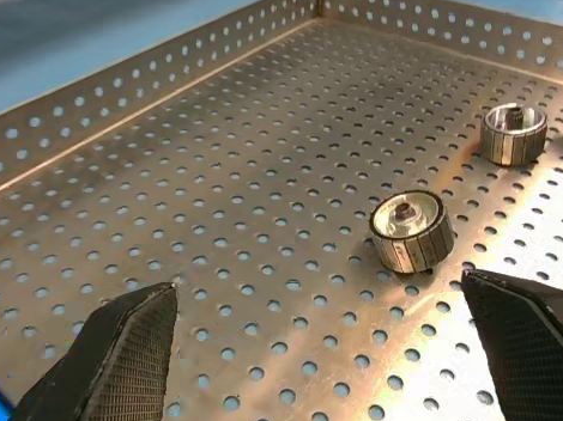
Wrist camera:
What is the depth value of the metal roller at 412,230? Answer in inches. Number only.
9.1
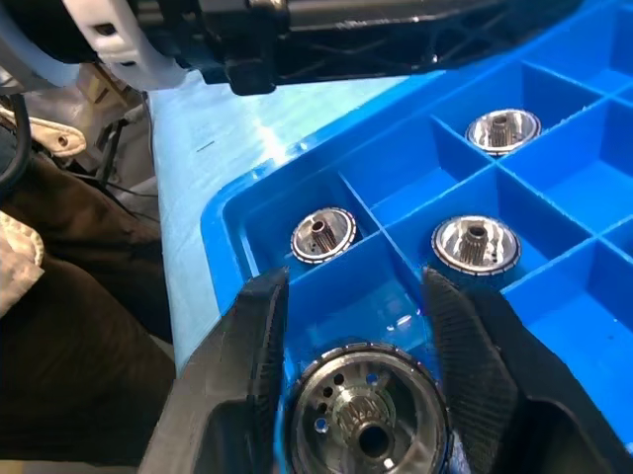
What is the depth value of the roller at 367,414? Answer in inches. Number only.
3.9
